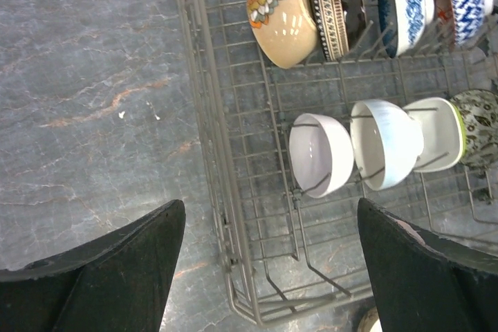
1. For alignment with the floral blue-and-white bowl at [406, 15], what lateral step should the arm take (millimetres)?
177 millimetres to the right
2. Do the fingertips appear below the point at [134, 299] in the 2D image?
no
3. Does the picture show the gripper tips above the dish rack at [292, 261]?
yes
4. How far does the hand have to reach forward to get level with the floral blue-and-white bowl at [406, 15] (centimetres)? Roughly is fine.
~32 centimetres
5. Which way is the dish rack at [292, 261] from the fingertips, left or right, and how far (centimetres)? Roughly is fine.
3 centimetres to the right
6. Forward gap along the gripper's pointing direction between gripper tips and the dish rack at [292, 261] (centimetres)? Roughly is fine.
~10 centimetres
